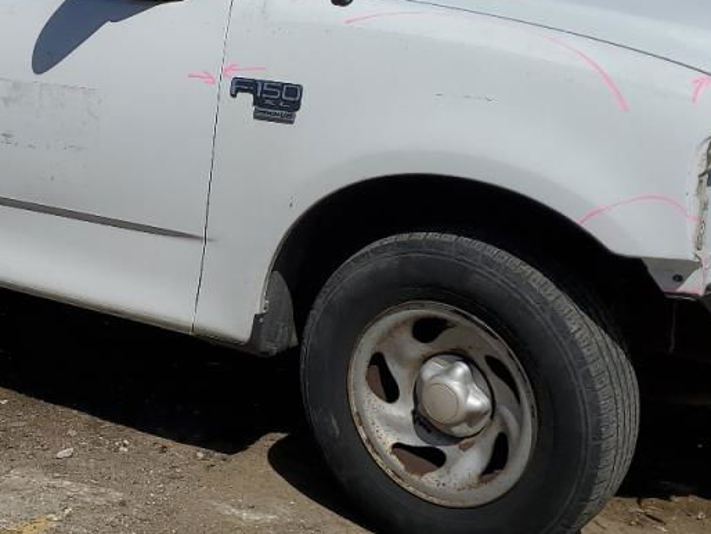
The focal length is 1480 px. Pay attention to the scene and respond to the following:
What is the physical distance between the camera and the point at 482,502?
4.00m

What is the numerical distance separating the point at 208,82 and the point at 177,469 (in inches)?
50.9

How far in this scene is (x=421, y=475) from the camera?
4.11 metres

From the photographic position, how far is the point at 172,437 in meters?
4.94

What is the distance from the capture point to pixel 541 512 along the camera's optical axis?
3885 millimetres

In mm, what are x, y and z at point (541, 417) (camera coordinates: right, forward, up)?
(460, 3833, -373)

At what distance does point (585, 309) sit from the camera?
382 cm

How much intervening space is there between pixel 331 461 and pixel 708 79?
4.88ft

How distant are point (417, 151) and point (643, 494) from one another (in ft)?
5.10

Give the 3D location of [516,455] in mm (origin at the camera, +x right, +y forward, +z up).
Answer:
(408, 3927, -483)

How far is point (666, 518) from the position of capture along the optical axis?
4.59m

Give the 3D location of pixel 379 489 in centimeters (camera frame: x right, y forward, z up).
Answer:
(6, 414, -61)

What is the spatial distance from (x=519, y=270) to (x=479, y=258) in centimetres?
11

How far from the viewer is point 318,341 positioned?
413cm

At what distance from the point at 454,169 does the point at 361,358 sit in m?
0.64

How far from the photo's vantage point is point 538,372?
3.80 meters

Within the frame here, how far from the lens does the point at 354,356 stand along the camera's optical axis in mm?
4080
